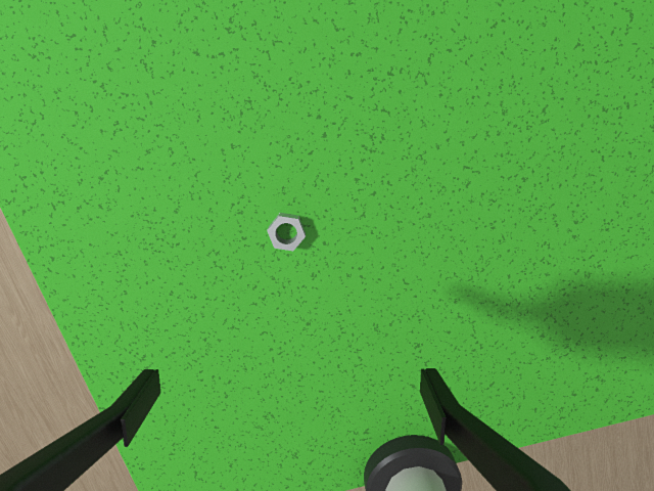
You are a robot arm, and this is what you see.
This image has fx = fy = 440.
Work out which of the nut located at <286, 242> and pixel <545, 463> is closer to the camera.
nut located at <286, 242>
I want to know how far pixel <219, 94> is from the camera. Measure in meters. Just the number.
0.318
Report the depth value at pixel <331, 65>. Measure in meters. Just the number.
0.316
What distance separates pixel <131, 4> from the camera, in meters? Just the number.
0.299
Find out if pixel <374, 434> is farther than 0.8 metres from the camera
no
